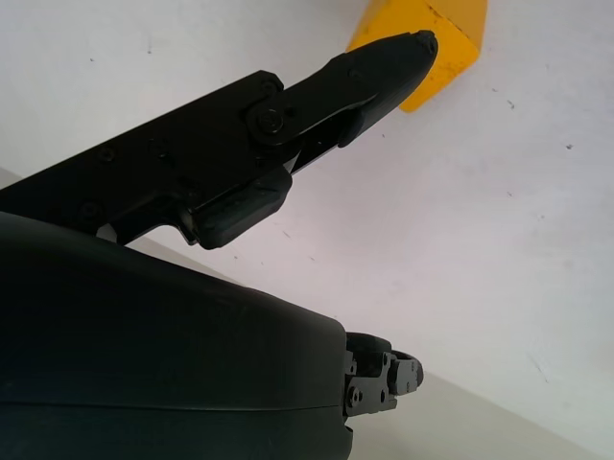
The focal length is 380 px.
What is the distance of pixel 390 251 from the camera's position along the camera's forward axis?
0.40 m

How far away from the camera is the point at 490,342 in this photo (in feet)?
1.65

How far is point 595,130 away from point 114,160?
0.26 m

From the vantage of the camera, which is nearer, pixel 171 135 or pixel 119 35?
pixel 171 135

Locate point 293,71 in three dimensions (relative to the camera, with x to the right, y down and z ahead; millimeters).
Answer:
(-16, -112, 265)

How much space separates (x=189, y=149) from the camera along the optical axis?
0.264ft

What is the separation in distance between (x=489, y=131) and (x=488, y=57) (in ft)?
0.18

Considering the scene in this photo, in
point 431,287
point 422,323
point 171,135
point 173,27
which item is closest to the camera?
point 171,135

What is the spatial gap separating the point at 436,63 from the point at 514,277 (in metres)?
0.27

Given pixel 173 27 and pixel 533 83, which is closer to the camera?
pixel 533 83

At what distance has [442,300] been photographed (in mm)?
452

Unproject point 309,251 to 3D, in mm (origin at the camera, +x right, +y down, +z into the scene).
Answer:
(-7, 25, 462)

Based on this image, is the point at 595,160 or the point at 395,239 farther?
the point at 395,239

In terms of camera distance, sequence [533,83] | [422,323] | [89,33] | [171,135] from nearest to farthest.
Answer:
[171,135] < [533,83] < [89,33] < [422,323]

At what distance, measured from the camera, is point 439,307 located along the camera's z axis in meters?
0.47

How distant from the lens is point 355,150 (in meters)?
0.30

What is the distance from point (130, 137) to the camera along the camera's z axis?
75mm

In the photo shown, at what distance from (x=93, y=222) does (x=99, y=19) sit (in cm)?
29.8

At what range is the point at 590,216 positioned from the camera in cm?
27.8

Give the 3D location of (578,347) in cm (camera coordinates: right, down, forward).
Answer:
(30.8, 13.7, 43.8)

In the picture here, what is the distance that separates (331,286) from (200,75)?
0.32 metres

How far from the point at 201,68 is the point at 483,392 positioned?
692mm

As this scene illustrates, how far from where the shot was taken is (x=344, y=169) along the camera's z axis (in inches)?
12.86
